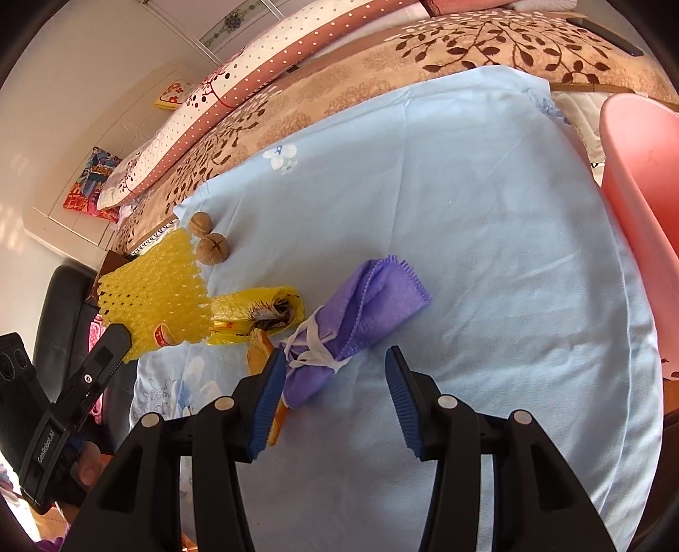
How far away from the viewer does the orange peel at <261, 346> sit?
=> The depth is 16.0cm.
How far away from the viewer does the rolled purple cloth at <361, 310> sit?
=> The depth is 12.9cm.
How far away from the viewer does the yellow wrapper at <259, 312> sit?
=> The depth is 16.6cm.
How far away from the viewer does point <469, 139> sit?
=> The depth is 15.9cm.
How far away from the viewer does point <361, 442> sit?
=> The depth is 12.2cm.
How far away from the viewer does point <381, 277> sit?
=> The depth is 13.3cm.
